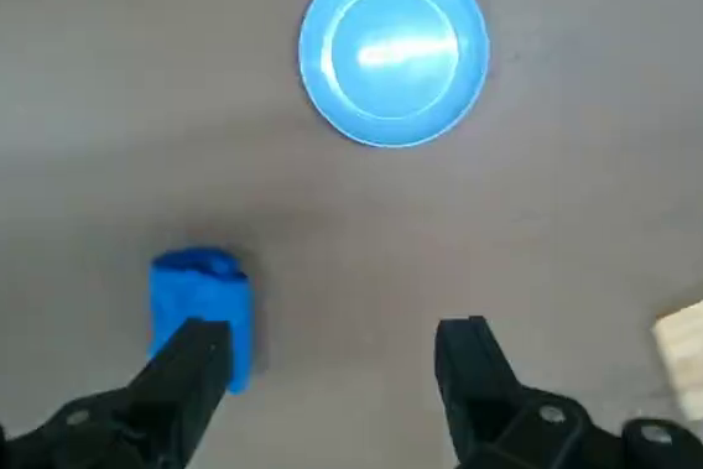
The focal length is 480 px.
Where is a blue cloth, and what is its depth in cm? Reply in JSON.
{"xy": [194, 282], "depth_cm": 52.2}
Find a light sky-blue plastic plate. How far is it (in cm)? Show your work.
Pixel: (395, 47)
Endpoints: (298, 50), (488, 50)
Apparent size = 488 - 298 = 190 px
True size ~ 20.0 cm
Depth = focal length * true size / apparent size = 480 * 20.0 / 190 = 50.5 cm
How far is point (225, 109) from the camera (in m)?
0.527
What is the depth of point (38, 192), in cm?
53.5
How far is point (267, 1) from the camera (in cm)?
50.8
